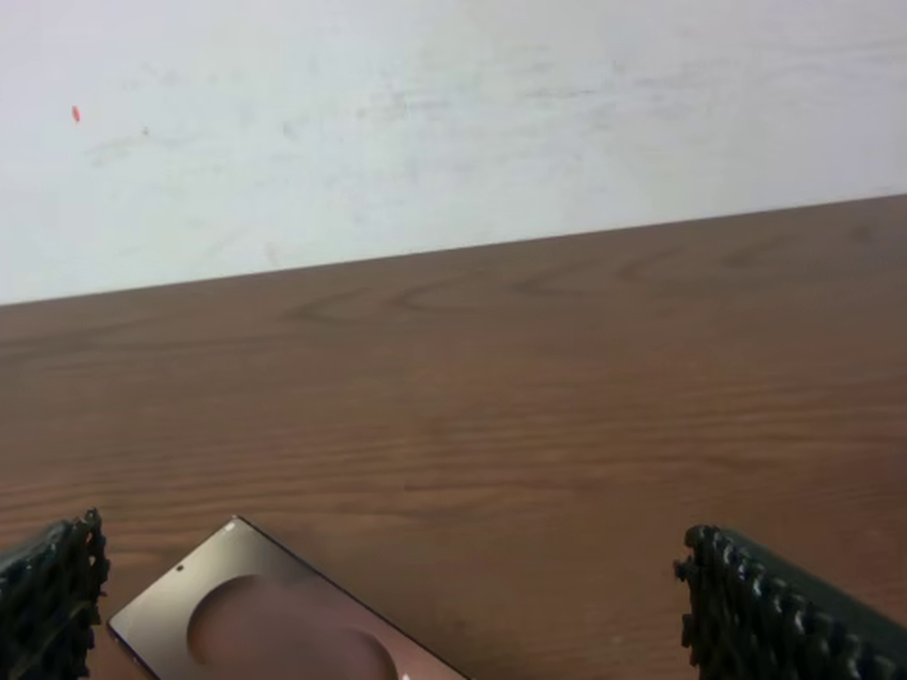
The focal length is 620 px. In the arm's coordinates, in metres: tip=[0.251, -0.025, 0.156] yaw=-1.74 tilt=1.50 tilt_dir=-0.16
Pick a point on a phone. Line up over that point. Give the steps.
Phone: at (242, 616)
Going straight down, the gripper lands: below the image
Gap right in the image ≈ -0.086 m
Gap up in the image ≈ 0.107 m
Image right, in the arm's axes = (cos(yaw), sin(yaw)) = (cos(-1.74), sin(-1.74)) = (-0.168, -0.986)
Image up, in the arm's axes = (-sin(yaw), cos(yaw)) = (0.986, -0.168)
Move = gap right × image right + gap up × image up = -0.086 × (-0.168, -0.986) + 0.107 × (0.986, -0.168) = (0.120, 0.067) m
New position = tip + move = (0.251, -0.025) + (0.120, 0.067) = (0.371, 0.042) m
Length of the move = √(0.120² + 0.067²) = 0.137 m
Lined up to begin with (within 0.02 m)? 0.137 ≥ 0.02, so no
